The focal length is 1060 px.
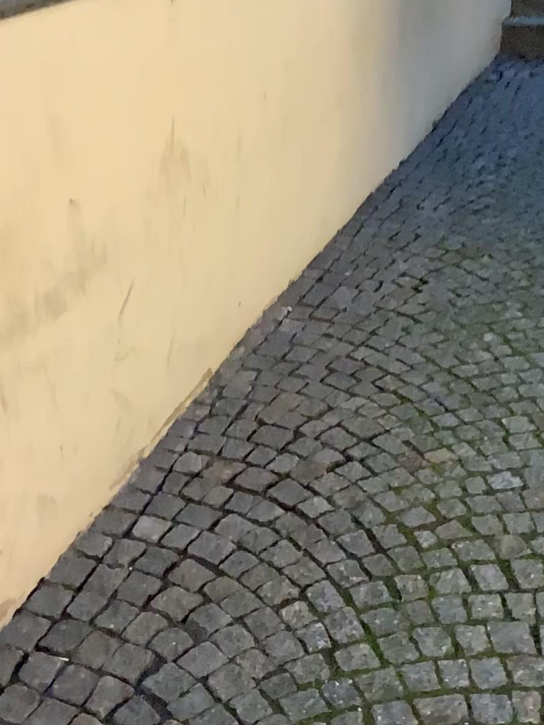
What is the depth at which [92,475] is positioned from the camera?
73.1 inches

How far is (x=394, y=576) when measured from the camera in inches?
66.5

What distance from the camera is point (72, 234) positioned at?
1.71m

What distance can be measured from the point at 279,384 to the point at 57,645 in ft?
2.88

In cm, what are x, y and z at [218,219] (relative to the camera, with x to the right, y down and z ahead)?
(-12, -31, 230)

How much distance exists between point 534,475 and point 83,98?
1037 millimetres

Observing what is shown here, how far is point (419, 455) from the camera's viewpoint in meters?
2.02

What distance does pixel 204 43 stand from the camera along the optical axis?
2.14 m

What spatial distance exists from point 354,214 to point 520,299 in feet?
2.45

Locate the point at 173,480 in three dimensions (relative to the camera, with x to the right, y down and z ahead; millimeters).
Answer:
(-181, 217, 1965)

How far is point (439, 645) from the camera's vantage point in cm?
154

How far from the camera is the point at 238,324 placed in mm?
2489

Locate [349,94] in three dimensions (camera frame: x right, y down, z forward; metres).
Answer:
(0.23, -0.79, 3.11)

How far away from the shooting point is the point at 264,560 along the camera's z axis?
1735 mm

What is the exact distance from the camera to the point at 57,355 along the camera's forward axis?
1706 millimetres
